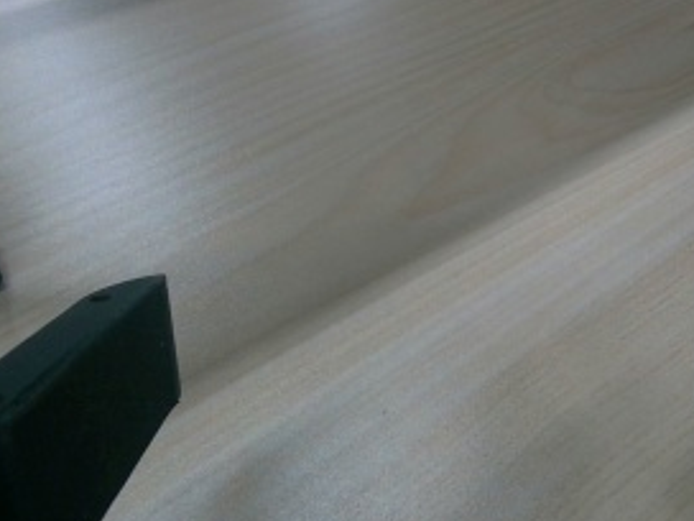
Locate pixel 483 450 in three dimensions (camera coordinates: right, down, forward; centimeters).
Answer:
(3.4, 4.7, 13.6)

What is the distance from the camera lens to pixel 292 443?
0.140 meters

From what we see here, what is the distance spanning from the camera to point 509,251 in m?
0.174

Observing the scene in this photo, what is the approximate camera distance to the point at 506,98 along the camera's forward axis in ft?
0.737

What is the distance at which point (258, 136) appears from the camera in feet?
0.704

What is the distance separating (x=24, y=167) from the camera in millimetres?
209

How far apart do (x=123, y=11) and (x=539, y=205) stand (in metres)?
0.224

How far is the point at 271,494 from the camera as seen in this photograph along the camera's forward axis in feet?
0.436

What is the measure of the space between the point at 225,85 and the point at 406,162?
0.089 m

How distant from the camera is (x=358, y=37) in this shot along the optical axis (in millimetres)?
258

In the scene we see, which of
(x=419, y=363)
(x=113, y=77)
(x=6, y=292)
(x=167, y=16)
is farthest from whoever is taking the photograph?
(x=167, y=16)

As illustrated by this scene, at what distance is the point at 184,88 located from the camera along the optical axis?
0.237m

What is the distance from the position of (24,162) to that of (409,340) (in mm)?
157

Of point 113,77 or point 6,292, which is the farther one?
point 113,77

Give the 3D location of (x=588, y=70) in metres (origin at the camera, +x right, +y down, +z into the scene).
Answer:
(0.107, -0.084, 0.235)

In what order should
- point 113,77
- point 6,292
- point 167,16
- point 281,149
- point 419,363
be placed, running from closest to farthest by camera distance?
point 419,363 → point 6,292 → point 281,149 → point 113,77 → point 167,16

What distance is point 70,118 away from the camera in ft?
0.740

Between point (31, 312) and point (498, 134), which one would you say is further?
point (498, 134)

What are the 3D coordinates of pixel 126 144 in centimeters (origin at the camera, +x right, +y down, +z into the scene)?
(-8.3, -4.4, 21.5)

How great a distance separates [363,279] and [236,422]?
55 millimetres

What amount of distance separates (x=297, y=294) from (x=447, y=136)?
9.0 centimetres

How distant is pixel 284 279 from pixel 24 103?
0.475 ft
